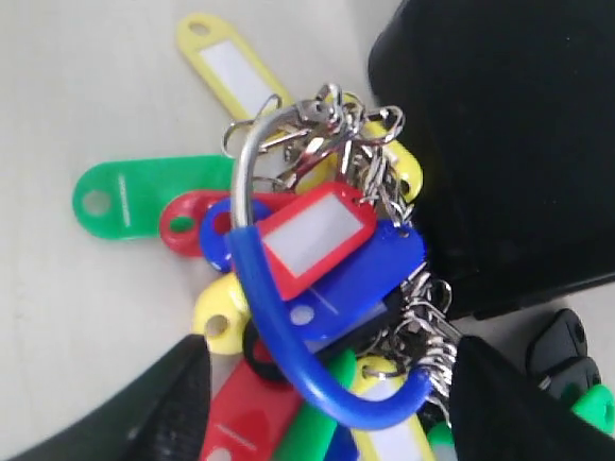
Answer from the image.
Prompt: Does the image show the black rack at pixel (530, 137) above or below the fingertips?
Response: In the image, the black rack at pixel (530, 137) is above the fingertips.

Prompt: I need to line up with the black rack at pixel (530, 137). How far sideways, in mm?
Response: 53 millimetres right, approximately.

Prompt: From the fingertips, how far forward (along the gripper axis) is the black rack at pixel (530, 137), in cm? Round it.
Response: 4 centimetres ahead.

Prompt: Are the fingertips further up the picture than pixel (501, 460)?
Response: Yes.

